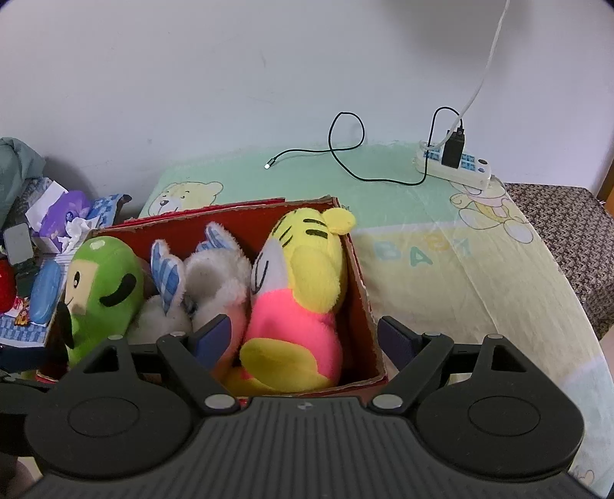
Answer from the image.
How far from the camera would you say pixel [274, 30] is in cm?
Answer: 44.5 cm
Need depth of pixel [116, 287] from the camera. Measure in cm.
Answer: 19.0 cm
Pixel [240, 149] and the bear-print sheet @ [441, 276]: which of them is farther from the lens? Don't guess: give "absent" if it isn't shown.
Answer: pixel [240, 149]
